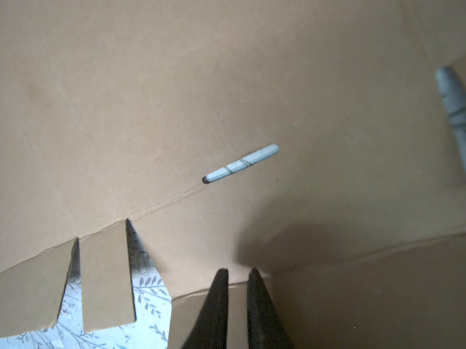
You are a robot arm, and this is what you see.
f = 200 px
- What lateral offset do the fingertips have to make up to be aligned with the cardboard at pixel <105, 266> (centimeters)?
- Looks like 8 cm to the left.
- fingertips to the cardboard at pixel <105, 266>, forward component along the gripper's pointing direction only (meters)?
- Estimated 0.02 m.
